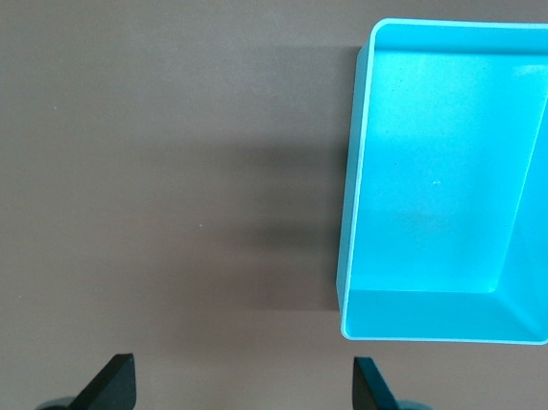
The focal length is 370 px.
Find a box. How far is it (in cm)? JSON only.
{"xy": [356, 192], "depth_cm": 36.1}
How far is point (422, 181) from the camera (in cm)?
45.9
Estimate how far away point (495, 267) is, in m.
0.494
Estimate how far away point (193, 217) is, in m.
0.478
